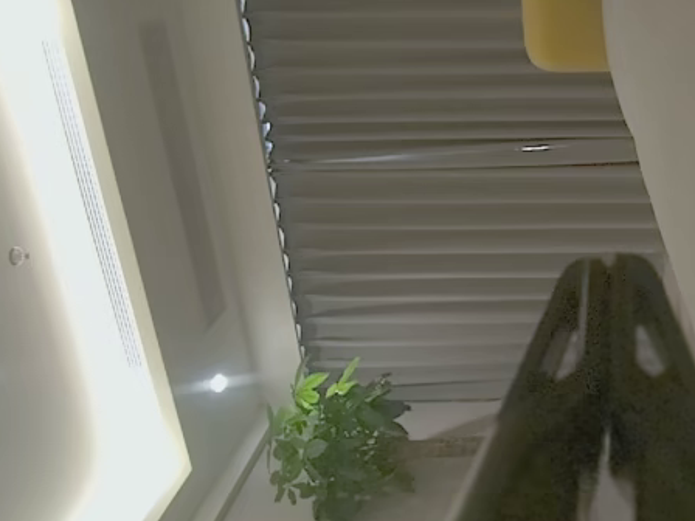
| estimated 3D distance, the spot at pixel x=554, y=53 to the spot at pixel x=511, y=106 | 3.4 ft. |
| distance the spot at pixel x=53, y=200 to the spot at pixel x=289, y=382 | 5.9 ft. |
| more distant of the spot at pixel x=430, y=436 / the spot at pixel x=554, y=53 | The spot at pixel x=430, y=436. |
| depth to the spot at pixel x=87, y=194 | 11.7 ft. |
